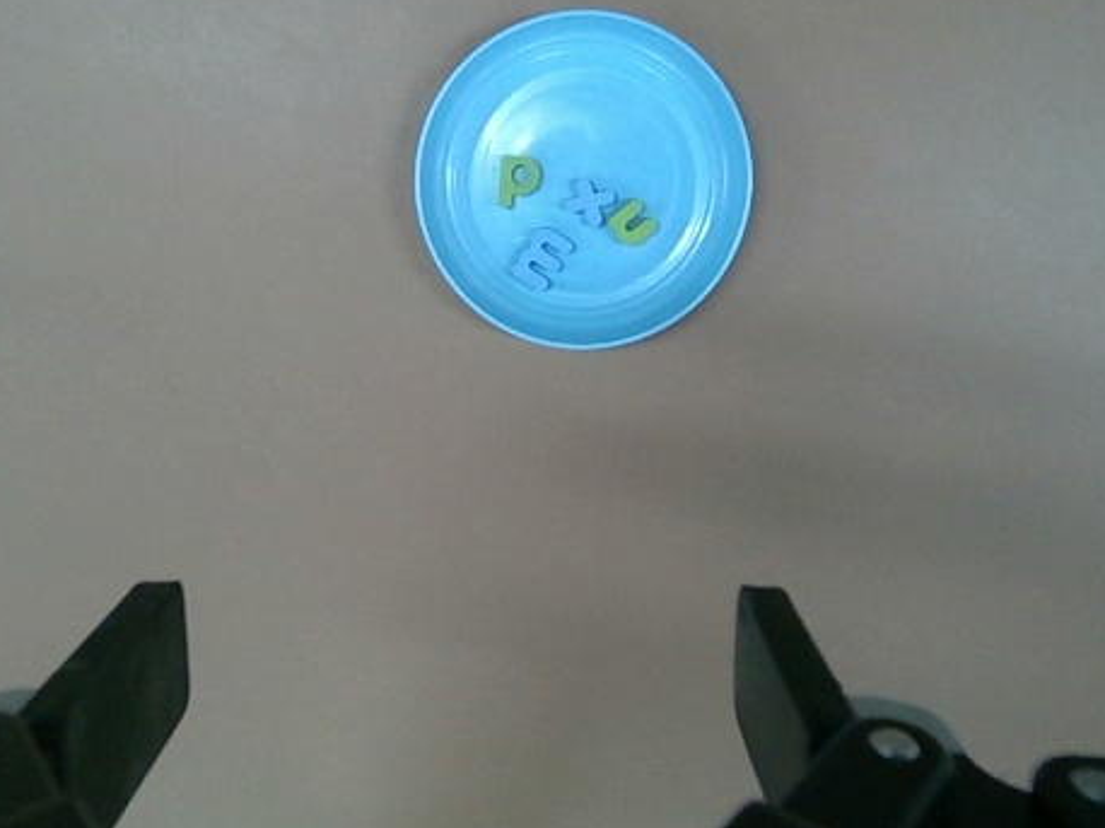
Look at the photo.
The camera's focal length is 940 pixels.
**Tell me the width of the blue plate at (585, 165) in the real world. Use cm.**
19.8 cm

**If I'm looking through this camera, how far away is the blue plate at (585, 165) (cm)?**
56.9 cm

